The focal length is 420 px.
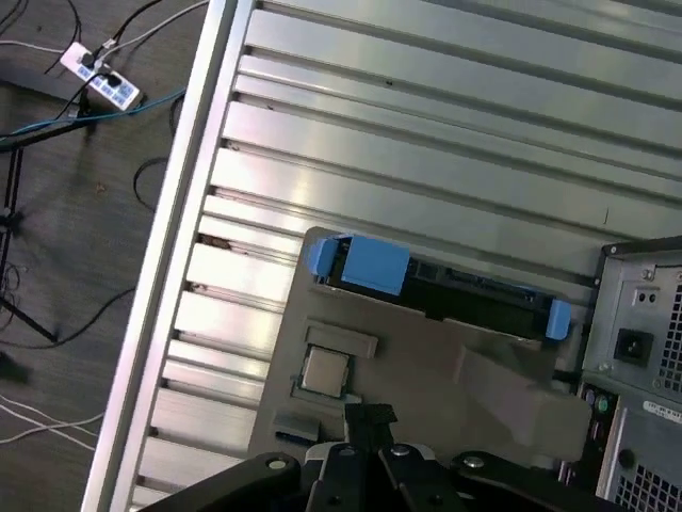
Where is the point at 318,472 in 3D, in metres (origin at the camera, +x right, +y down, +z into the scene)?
(-0.005, 0.055, 0.110)

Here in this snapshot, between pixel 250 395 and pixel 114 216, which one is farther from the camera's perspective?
pixel 114 216

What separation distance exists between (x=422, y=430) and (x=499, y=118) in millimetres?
258

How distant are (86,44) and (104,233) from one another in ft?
1.787

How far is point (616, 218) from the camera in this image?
13.53 inches

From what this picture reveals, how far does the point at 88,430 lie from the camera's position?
116.4 centimetres

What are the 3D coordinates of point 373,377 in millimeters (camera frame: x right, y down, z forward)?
(27, 90, 329)

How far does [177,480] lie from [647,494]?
1.063 ft

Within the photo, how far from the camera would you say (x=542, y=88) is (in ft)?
1.140

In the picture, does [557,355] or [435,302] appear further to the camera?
[557,355]

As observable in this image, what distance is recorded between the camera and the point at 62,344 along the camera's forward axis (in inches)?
45.97

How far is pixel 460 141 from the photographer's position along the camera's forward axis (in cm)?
34.6

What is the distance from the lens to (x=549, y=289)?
1.119ft

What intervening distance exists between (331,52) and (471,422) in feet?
1.044

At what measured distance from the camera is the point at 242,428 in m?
0.337

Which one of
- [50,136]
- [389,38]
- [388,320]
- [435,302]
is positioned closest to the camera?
[435,302]

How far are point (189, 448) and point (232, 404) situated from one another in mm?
49

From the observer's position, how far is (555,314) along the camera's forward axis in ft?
0.581

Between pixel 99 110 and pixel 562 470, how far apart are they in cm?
134.1

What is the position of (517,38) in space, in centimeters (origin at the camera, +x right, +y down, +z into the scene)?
(14.9, -18.5, 34.9)

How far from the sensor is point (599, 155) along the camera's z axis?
346 millimetres

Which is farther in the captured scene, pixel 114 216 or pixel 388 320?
pixel 114 216

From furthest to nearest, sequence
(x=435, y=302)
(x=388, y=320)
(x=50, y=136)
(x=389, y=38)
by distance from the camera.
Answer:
(x=50, y=136), (x=389, y=38), (x=388, y=320), (x=435, y=302)
